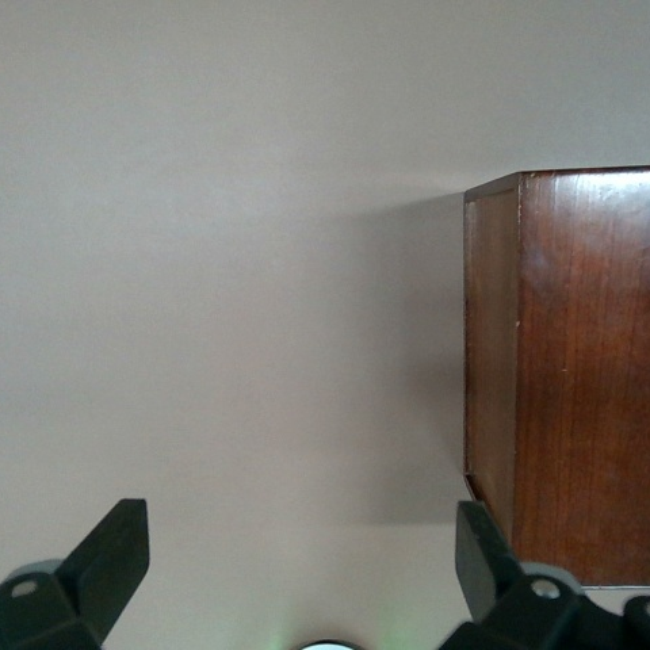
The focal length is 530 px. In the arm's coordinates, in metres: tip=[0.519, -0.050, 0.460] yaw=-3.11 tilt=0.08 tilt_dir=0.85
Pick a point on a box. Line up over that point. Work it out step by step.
Box: pixel (635, 379)
Going straight down, the gripper lands at: (347, 325)
Offset right in the picture ≈ 0.231 m
Offset up in the picture ≈ -0.016 m
Picture right, in the arm's axes = (cos(yaw), sin(yaw)) = (cos(-3.11), sin(-3.11)) = (-1.000, -0.032)
Picture up, in the arm's axes = (-sin(yaw), cos(yaw)) = (0.032, -1.000)
Move = offset right × picture right + offset up × picture up = 0.231 × (-1.000, -0.032) + (-0.016) × (0.032, -1.000) = (-0.232, 0.009) m
Target = tip + move = (0.519, -0.050) + (-0.232, 0.009) = (0.287, -0.041) m
Length of the move = √((-0.232)² + 0.009²) = 0.232 m
Lined up before moving (within 0.02 m)? 0.232 ≥ 0.02, so no
